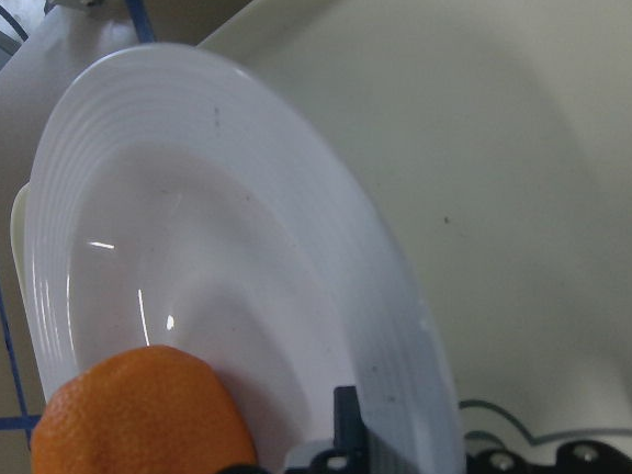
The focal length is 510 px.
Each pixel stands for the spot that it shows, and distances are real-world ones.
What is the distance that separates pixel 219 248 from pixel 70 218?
0.222 feet

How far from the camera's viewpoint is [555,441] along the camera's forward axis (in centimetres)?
14.7

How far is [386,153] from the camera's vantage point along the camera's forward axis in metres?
0.173

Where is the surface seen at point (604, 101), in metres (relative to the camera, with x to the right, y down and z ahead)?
(0.076, -0.036, 0.132)

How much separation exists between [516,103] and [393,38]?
1.87 inches

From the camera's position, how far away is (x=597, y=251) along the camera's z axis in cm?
13.6

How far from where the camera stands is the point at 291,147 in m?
0.126

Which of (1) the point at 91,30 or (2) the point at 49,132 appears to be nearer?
(2) the point at 49,132

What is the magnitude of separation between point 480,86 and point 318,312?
85 millimetres

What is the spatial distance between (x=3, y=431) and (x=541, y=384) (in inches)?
16.76

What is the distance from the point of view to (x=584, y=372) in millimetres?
141

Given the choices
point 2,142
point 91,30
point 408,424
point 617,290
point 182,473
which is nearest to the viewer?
point 408,424

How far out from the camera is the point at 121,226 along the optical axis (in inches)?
8.03

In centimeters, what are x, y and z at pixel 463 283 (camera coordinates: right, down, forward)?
(4.7, 1.5, 16.1)

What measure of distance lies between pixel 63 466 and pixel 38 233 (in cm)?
10.6

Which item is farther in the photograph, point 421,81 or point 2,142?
point 2,142

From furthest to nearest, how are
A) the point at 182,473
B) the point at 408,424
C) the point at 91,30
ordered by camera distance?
the point at 91,30 > the point at 182,473 > the point at 408,424

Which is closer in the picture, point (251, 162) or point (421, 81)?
point (251, 162)

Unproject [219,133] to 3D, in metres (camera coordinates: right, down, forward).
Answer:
(-0.027, -0.029, 0.143)

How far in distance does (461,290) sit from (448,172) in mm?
38

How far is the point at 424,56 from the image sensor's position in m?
0.161

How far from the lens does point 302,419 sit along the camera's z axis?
179 mm

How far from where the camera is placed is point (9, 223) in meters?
0.373
